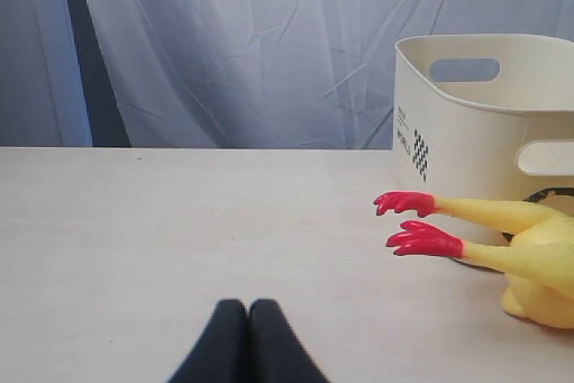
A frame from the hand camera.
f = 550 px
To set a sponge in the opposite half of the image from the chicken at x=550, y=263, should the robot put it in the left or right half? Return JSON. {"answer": "left"}
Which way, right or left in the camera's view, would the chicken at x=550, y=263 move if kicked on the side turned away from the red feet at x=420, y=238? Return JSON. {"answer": "left"}
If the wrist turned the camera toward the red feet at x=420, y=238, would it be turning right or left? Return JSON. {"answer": "right"}
